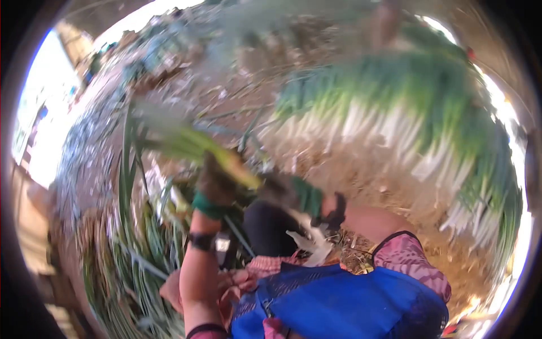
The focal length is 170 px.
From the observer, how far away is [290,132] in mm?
954

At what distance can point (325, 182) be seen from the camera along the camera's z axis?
0.822 metres

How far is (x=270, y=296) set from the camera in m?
0.245

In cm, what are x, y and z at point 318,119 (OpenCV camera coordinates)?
(22.8, -28.5, 85.5)

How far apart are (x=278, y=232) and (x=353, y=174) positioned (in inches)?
16.37

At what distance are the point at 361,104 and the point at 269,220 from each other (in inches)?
27.02

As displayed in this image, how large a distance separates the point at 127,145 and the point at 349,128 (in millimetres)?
798

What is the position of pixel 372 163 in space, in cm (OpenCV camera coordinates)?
(38.8, -4.2, 60.9)

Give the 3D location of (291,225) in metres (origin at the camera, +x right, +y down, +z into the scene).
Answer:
(0.048, 0.149, 0.487)

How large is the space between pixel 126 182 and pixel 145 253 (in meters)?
0.498

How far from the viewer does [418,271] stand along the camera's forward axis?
0.450 feet

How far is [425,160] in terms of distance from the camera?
49.6cm

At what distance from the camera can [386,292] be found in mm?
154

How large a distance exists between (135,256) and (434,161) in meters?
1.348

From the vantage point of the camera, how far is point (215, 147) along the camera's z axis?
1.106 feet

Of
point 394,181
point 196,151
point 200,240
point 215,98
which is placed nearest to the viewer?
point 200,240

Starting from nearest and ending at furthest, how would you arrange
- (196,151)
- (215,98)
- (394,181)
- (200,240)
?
(200,240), (196,151), (394,181), (215,98)

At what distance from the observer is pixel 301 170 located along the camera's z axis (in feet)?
2.897

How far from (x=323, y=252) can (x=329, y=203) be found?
0.579 feet

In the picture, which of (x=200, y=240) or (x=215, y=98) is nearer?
(x=200, y=240)

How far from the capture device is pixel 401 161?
555 mm
